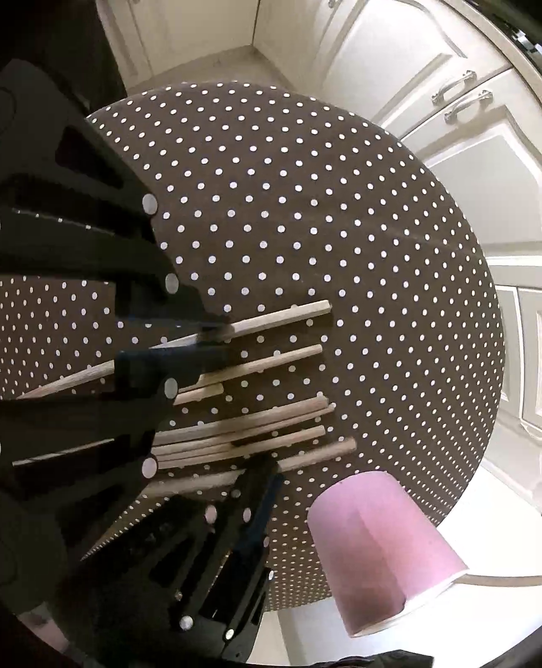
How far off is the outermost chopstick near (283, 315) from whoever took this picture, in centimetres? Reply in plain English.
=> Approximately 12.6 centimetres.
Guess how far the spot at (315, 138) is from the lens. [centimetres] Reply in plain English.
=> Somewhere near 11.4 centimetres.
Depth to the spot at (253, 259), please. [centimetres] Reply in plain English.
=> 12.2 centimetres, roughly.
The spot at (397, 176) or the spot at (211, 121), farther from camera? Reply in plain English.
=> The spot at (397, 176), by depth.
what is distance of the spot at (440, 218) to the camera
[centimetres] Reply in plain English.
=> 13.4 centimetres, roughly.
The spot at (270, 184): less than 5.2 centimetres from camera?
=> No.
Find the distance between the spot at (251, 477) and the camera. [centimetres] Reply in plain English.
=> Roughly 11.9 centimetres.
